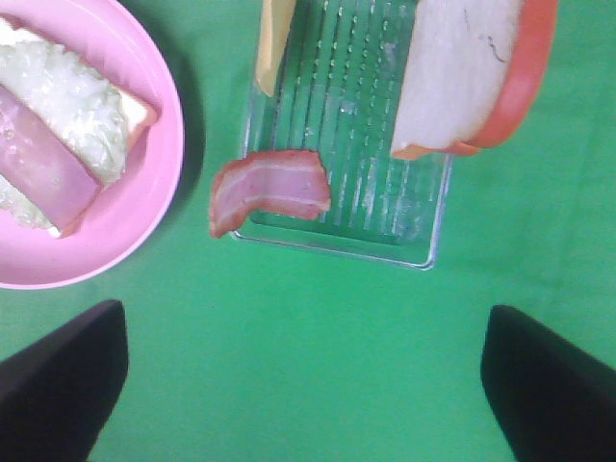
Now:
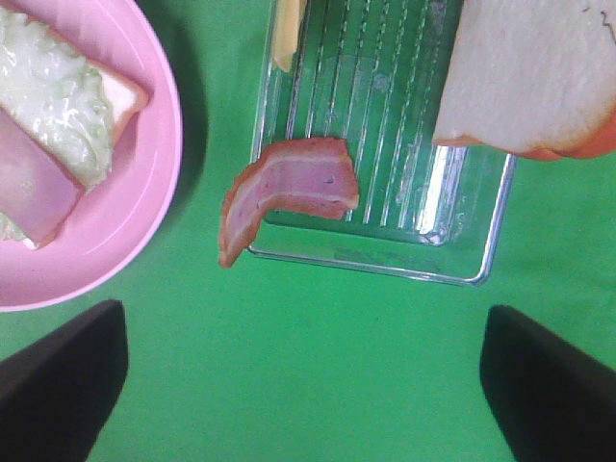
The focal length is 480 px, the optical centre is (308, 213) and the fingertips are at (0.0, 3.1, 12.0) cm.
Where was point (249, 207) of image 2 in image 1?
[236, 197]
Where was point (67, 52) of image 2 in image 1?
[95, 75]
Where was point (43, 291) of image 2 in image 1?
[61, 272]
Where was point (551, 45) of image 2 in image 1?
[462, 65]
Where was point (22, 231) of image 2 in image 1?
[49, 220]
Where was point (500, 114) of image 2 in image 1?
[433, 122]
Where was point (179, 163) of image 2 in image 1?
[180, 166]
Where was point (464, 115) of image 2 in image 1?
[410, 129]
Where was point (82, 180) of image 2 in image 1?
[100, 178]
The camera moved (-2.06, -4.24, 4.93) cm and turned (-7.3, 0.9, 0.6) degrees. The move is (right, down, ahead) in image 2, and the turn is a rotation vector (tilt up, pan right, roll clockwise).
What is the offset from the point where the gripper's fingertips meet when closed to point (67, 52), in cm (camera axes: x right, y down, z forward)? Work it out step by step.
Match in image 1: (95, 75)
Lens distortion: small
Without the rotation = (95, 75) rotated by (7.3, -0.9, -0.6) degrees = (74, 7)
Disparity in y = 7 − 52 = -45 px
Pixels from centre = 7 − 213 = -206 px
Depth = (focal length × move down − pixels from centre × move ahead) / disparity = (480 × (-4.24) − (-206) × 4.93) / (-45) = (-2035.2 − (-1015.58)) / (-45) = -1019.62 / (-45) = 22.7 cm
Right of the camera ≈ -11.2 cm
Down from the camera ≈ -7.5 cm
From the fingertips = (right, down, depth) − fingertips = (-11.2, -7.5, 22.7) − (0.0, 3.1, 12.0) = (-11.2, -10.6, 10.7) cm
Between the fingers? no
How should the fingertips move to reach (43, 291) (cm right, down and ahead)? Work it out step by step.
Match in image 1: (61, 272)
Lens distortion: small
Without the rotation = (61, 272) rotated by (7.3, -0.9, -0.6) degrees = (54, 213)
Disparity in y = 213 − 291 = -78 px
Pixels from centre = 213 − 213 = 0 px
Depth = (focal length × move down − pixels from centre × move ahead) / disparity = (480 × (-4.24) − 0 × 4.93) / (-78) = (-2035.2 − 0) / (-78) = -2035.2 / (-78) = 26.1 cm
Right of the camera ≈ -14.1 cm
Down from the camera ≈ 4.2 cm
From the fingertips = (right, down, depth) − fingertips = (-14.1, 4.2, 26.1) − (0.0, 3.1, 12.0) = (-14.1, 1.1, 14.1) cm
Between the fingers? no
